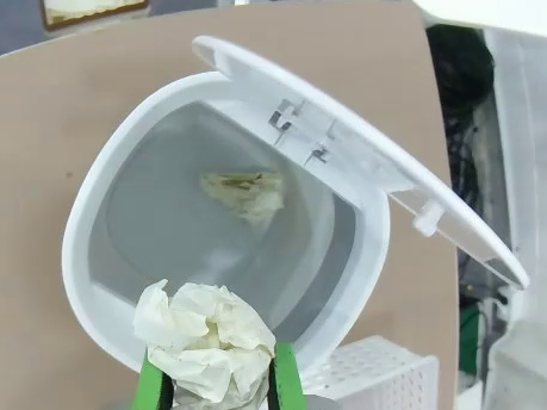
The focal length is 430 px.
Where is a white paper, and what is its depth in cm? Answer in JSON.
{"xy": [210, 341], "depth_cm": 12.7}
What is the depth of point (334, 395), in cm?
26.7
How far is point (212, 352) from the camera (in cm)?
12.2
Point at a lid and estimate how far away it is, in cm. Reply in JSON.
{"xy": [323, 136], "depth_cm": 16.5}
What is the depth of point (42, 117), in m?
0.270
